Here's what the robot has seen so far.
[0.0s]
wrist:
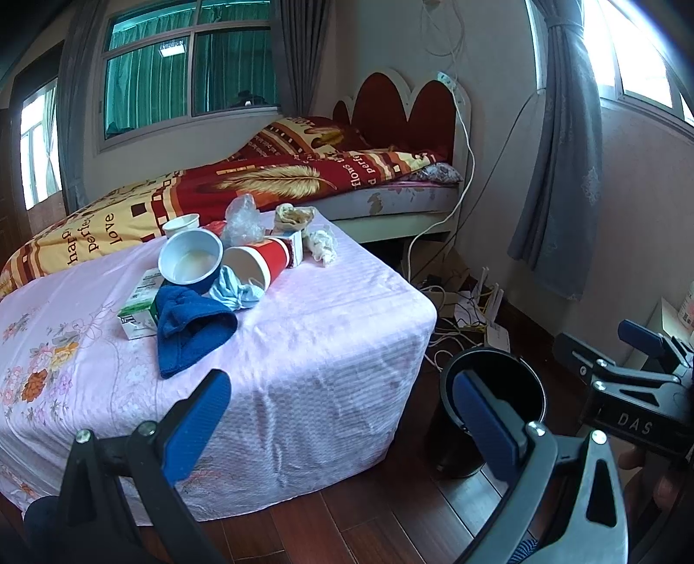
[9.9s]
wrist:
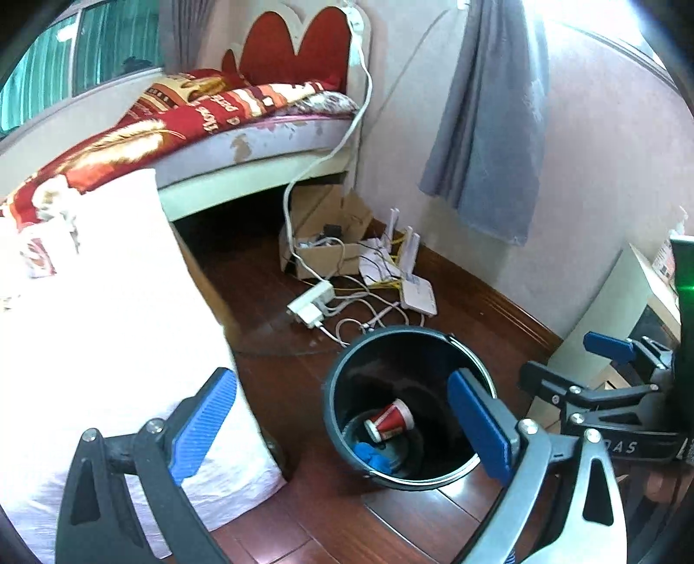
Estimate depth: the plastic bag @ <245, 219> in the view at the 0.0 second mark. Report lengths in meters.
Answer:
0.335 m
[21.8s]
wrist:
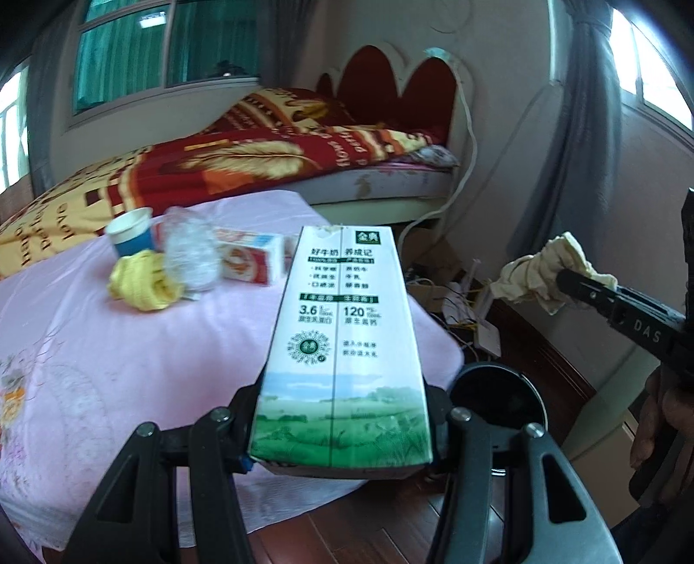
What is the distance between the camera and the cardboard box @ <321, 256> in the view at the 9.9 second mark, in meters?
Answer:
0.792 m
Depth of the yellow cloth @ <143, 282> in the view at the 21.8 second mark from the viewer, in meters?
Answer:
0.224 m
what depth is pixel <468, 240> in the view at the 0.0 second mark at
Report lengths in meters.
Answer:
1.086 m
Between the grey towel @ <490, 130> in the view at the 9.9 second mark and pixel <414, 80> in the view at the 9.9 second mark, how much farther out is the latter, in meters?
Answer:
0.191 m
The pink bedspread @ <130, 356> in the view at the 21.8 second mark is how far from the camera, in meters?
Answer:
0.195 m
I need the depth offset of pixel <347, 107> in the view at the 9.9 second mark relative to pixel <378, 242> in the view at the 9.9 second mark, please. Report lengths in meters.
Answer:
-0.238 m
